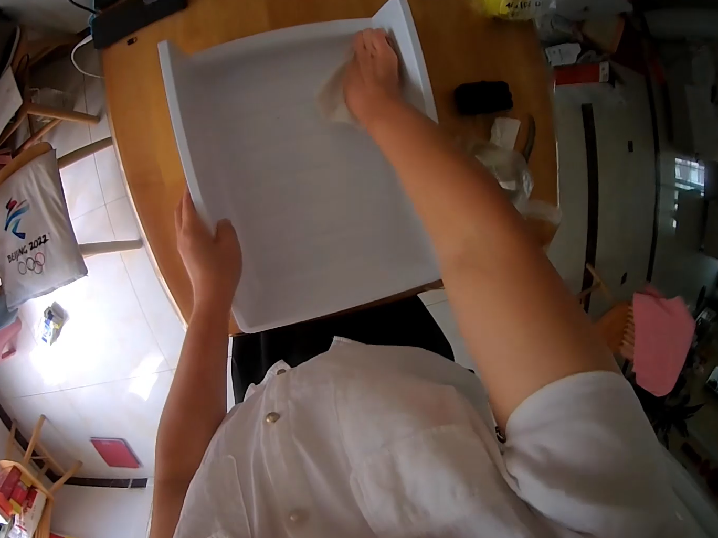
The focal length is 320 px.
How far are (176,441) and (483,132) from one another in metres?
0.616

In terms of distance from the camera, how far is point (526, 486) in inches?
4.43

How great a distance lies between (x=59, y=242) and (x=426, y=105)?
3.084 ft

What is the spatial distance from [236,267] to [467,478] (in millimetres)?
286

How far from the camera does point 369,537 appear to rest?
0.142m

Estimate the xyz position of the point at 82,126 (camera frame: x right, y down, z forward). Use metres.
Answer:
(-1.154, -0.645, 0.888)

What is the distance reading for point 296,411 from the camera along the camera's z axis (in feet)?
0.743

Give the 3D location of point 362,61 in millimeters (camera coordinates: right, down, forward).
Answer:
(9, -260, 343)

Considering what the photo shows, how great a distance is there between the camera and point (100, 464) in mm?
1493

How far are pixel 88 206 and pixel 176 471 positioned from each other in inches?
52.52

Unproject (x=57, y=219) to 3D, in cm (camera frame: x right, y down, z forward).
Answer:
(-81.0, -15.7, 57.9)

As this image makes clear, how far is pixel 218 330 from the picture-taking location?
302 mm

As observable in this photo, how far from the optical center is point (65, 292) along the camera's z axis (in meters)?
1.129

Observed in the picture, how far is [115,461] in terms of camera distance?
1.519 m

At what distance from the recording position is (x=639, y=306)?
4.572 ft

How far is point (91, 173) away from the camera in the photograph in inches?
38.17
